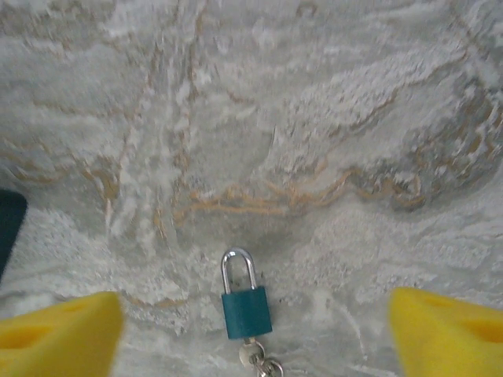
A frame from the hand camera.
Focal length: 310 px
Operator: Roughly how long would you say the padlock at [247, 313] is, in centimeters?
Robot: 4.8 centimeters
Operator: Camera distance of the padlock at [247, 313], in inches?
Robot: 6.5 inches
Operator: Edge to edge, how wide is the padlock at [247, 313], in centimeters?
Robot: 2.4 centimeters
